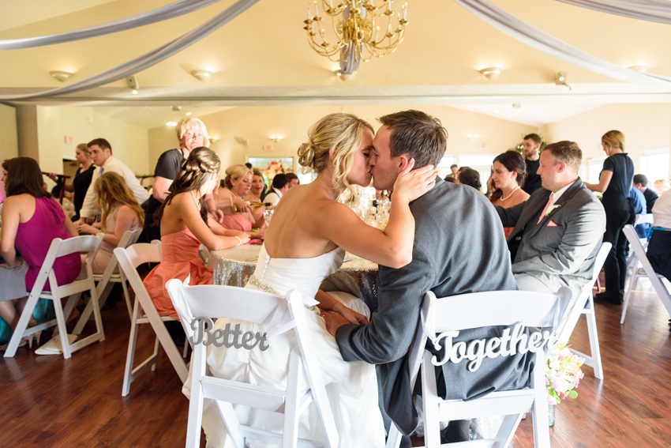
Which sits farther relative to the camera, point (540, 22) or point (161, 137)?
point (161, 137)

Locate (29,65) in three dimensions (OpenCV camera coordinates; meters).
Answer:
(-4.66, -2.41, 6.98)

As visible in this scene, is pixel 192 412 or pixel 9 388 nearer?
pixel 192 412

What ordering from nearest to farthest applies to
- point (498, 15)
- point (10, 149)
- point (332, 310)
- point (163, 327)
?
point (332, 310) < point (163, 327) < point (498, 15) < point (10, 149)

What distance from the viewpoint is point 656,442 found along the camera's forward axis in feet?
6.71

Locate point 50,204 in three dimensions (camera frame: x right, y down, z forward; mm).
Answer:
(-2098, -146, 3375)

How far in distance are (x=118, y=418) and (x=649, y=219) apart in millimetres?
4329

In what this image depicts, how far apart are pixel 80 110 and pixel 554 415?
404 inches

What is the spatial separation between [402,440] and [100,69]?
24.3ft

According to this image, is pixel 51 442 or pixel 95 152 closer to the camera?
pixel 51 442

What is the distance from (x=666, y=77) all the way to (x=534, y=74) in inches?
145

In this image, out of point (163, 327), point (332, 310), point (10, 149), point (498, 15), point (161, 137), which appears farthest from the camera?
point (161, 137)

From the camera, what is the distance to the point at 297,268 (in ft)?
5.36

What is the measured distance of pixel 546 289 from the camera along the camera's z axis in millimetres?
2457

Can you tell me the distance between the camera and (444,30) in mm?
7008

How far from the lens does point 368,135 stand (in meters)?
1.68

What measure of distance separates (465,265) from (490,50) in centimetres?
643

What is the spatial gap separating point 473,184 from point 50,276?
341 centimetres

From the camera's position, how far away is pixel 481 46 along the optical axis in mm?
6887

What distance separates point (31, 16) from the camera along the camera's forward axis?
671cm

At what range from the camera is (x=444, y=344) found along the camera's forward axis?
135 centimetres

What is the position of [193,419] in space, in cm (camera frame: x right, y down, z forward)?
(-45, 62, 145)

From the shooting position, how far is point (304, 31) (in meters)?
7.32
